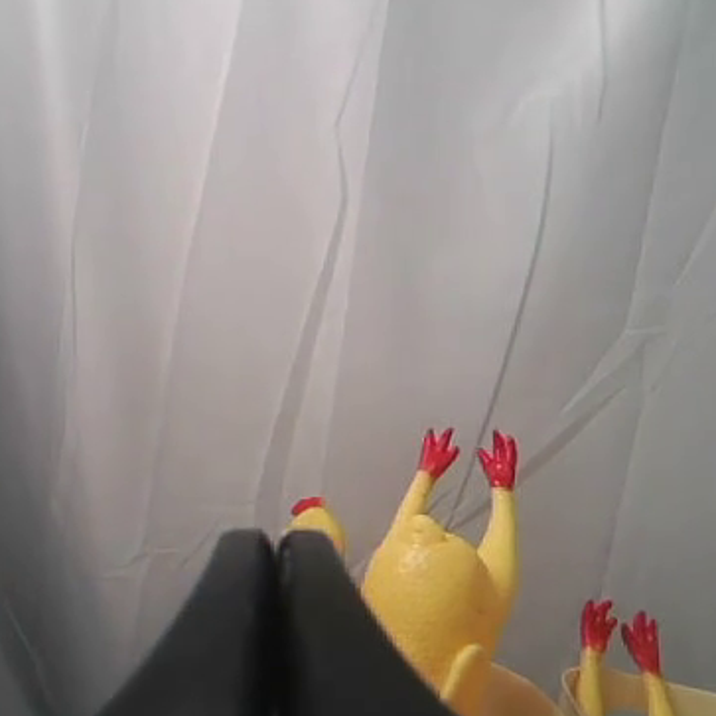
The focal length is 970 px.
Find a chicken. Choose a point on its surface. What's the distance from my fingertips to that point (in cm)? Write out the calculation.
Where the fingertips would meet: pixel (280, 597), depth ~ 12.0 cm
Chicken: pixel (438, 594), depth ~ 55.4 cm
Ahead = object depth - fingertip depth = 55.4 - 12.0 = 43.4 cm
Right of the fingertips ~ 9.6 cm
Down from the fingertips ~ 11.4 cm
Distance = sqrt(ahead**2 + right**2 + down**2) = sqrt(43.4**2 + 9.6**2 + 11.4**2) = 45.9 cm
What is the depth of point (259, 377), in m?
0.841
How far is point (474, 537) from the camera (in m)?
0.856
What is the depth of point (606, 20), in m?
0.819
